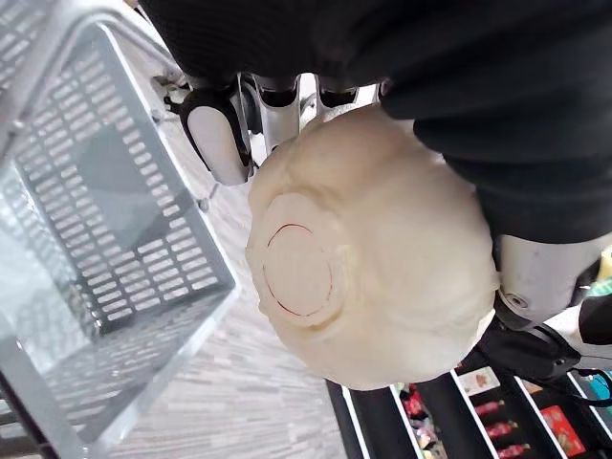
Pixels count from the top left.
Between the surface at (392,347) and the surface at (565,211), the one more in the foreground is the surface at (565,211).
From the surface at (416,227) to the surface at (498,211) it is 2cm.
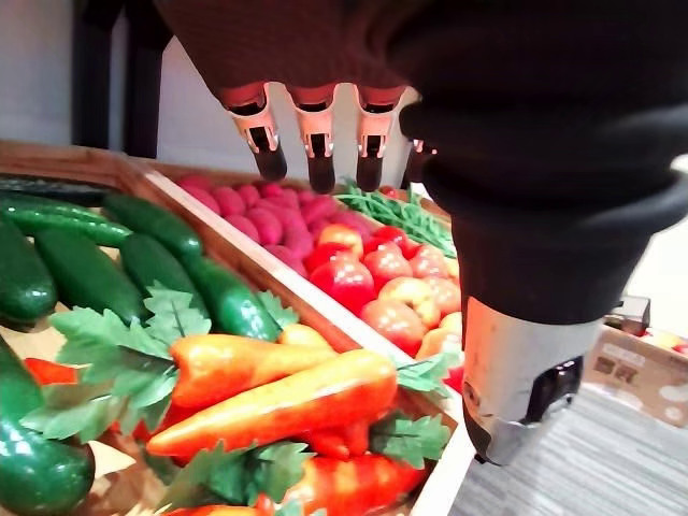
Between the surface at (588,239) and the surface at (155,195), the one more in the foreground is the surface at (588,239).
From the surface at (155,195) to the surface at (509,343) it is 47cm.
